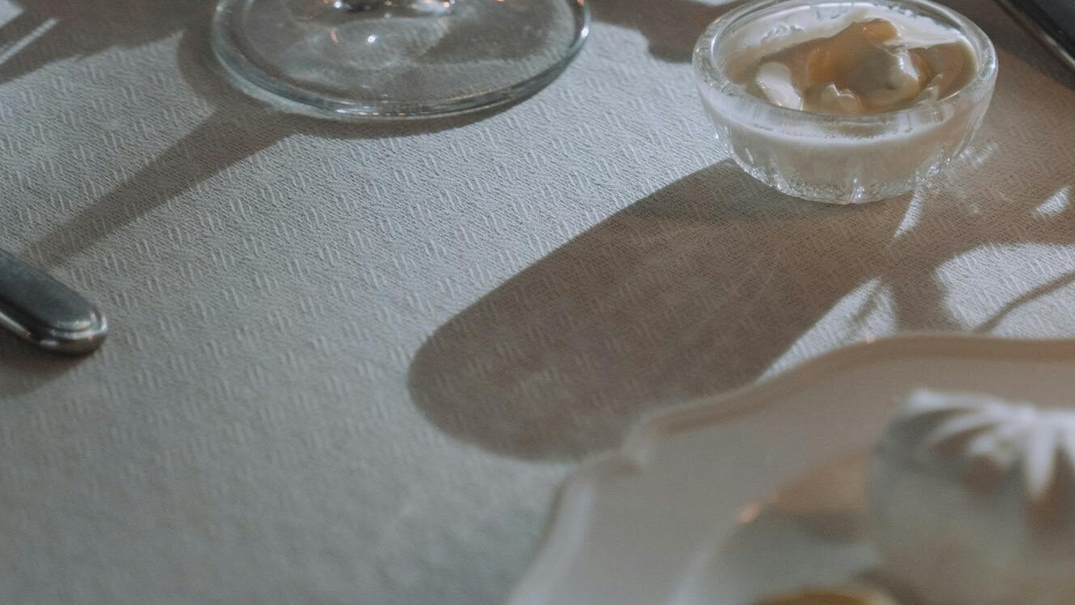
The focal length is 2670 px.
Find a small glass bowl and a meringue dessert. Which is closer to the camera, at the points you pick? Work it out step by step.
Small glass bowl: pixel (836, 135), depth ≈ 58.6 cm
Meringue dessert: pixel (1027, 504), depth ≈ 47.0 cm
Comparison: 47.0 < 58.6
Answer: meringue dessert
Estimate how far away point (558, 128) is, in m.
0.631
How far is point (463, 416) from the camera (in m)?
0.543
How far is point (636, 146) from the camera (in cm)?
62.5
